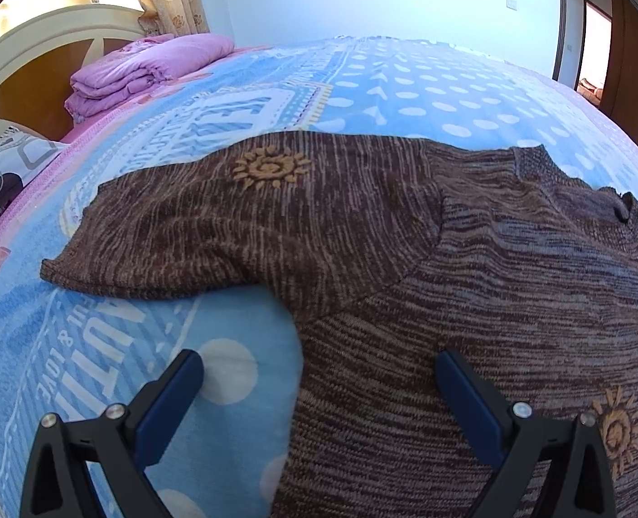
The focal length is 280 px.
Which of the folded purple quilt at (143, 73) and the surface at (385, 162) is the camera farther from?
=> The folded purple quilt at (143, 73).
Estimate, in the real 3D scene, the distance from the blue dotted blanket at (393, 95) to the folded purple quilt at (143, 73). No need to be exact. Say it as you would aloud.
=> Twenty-eight inches.
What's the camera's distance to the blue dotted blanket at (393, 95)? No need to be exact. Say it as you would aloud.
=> Eleven inches.
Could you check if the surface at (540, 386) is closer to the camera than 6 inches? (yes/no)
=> Yes.
